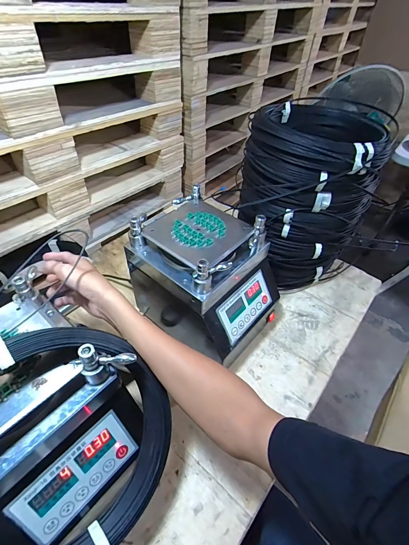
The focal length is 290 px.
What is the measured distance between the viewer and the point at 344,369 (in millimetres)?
1499

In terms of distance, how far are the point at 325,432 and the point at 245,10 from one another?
4.772 ft

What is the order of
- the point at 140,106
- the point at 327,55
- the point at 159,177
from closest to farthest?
1. the point at 140,106
2. the point at 159,177
3. the point at 327,55

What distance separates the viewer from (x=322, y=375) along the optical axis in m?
0.66

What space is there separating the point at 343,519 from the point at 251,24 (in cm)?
153.7

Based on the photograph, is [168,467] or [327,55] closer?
[168,467]

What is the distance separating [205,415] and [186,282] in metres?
0.23

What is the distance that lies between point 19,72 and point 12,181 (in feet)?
0.84

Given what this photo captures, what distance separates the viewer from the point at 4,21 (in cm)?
58.2

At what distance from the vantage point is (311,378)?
2.149ft

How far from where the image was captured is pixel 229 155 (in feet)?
4.69

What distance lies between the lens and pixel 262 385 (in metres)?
0.64

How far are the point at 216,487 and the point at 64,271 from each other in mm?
454

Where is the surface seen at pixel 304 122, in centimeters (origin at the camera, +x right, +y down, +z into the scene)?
(28.9, -43.5, 83.1)

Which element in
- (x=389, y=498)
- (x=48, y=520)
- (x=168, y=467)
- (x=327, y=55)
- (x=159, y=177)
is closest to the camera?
(x=389, y=498)

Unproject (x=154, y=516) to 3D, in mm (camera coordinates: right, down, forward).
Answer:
(-83, 407, 478)

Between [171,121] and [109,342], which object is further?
[171,121]

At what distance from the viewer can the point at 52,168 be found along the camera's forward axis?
79.6cm

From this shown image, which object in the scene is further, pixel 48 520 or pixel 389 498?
pixel 48 520

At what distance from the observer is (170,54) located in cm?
93.0

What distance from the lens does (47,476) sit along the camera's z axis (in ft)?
1.20

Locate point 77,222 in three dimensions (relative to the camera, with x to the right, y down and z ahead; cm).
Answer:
(-41.0, -16.0, 92.6)

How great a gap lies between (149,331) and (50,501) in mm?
246
